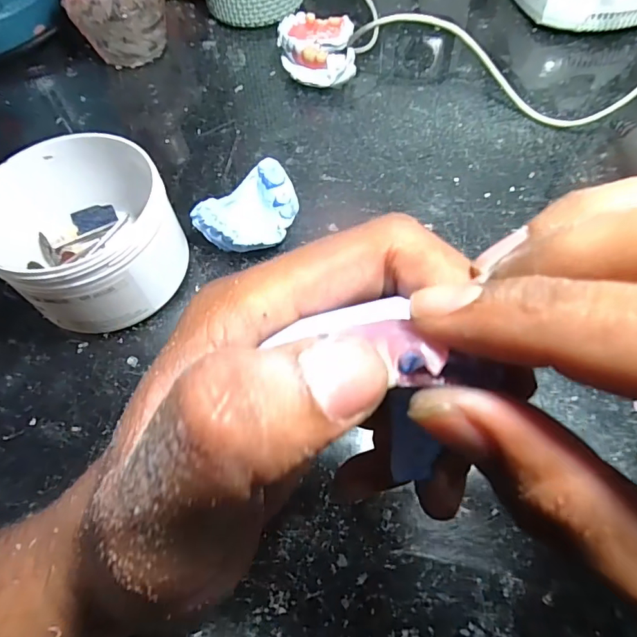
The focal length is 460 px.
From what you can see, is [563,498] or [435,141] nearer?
[563,498]

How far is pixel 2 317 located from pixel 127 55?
0.240 metres

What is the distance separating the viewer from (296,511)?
0.673ft

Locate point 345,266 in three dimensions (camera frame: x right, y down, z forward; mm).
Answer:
(6, -12, 107)

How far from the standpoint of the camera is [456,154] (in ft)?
1.038

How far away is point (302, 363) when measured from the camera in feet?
0.248

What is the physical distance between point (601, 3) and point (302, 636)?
454 millimetres

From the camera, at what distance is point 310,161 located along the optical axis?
1.049 feet

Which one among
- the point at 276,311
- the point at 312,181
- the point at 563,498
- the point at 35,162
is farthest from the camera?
the point at 312,181

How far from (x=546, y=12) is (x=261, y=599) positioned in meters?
0.445

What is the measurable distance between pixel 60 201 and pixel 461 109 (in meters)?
0.277

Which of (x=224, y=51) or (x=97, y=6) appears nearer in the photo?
(x=97, y=6)

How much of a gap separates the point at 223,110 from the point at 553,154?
9.39 inches

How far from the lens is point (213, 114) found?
352mm

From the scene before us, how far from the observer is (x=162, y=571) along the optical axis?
3.05 inches

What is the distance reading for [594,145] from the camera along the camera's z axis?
1.019 ft

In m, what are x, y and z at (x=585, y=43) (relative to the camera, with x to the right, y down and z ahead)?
(0.212, -0.219, 0.368)

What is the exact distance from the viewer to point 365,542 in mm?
197

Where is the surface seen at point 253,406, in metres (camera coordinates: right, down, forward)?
(-0.009, 0.012, 0.065)

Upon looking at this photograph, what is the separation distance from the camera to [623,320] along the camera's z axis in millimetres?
68

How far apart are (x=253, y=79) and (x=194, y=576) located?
1.233 feet

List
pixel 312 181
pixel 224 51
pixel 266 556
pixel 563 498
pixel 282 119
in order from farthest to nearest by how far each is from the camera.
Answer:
pixel 224 51 → pixel 282 119 → pixel 312 181 → pixel 266 556 → pixel 563 498

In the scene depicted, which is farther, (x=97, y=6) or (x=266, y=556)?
(x=97, y=6)
